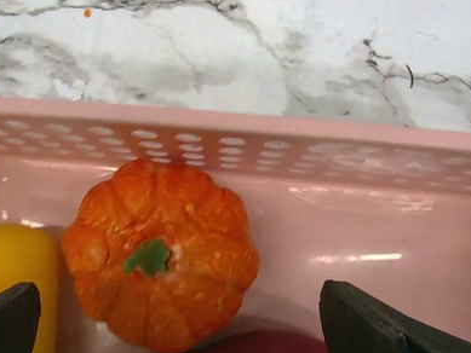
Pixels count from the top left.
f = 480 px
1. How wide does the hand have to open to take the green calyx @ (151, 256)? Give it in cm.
About 1.3 cm.
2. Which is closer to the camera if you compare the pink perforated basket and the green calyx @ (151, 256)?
the green calyx
